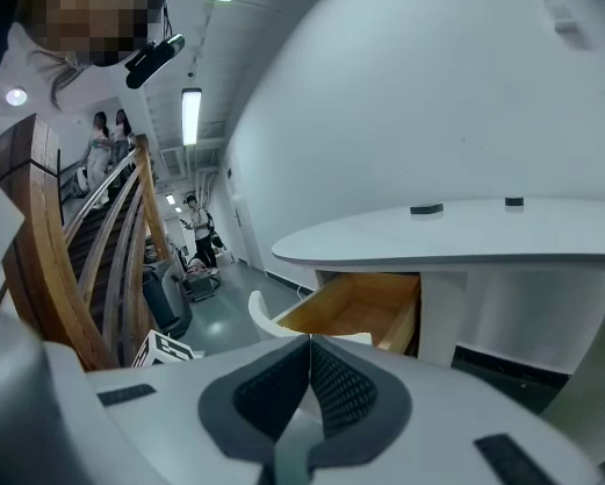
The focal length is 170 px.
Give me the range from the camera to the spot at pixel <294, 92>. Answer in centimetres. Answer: approx. 107.1cm
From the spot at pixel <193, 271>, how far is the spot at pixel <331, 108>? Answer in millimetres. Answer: approx. 2624mm
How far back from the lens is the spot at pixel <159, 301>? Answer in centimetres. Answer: approx. 130.2cm
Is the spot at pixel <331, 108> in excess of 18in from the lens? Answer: yes
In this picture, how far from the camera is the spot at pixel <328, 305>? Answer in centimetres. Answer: approx. 43.2cm
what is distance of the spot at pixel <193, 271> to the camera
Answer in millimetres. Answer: approx. 2369mm
